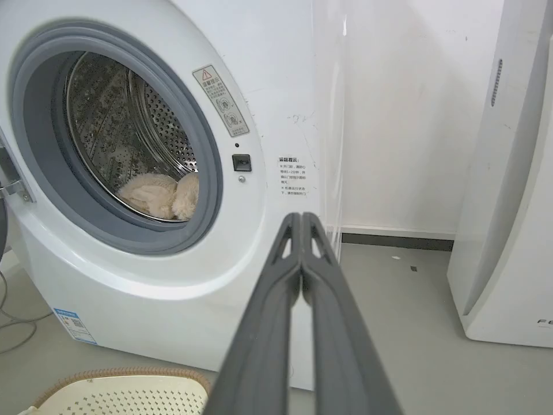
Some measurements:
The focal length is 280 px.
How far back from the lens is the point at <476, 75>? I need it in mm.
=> 635
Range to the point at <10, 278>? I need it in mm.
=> 1007
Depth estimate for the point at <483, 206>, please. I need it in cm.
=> 52.0
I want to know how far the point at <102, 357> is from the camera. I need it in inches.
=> 27.0
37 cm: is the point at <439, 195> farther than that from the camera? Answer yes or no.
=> yes
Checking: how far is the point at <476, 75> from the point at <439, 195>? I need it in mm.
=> 322
